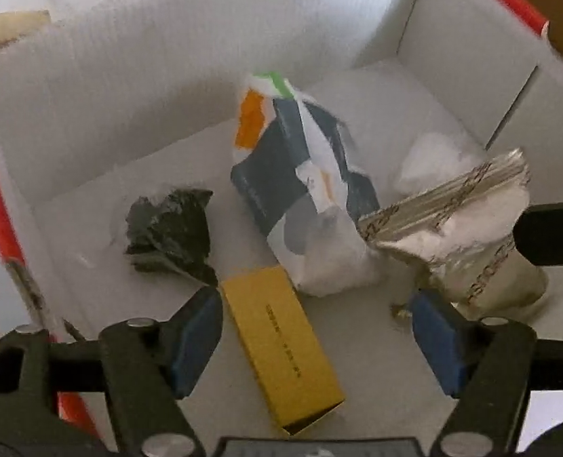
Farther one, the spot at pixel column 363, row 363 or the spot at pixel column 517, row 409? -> spot at pixel column 363, row 363
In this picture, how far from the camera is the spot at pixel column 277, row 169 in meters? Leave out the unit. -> 0.237
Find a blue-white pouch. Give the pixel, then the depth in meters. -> column 304, row 192, 0.216 m
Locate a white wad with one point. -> column 435, row 159
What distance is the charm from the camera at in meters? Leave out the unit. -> no charm in view
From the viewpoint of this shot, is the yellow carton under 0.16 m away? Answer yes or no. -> no
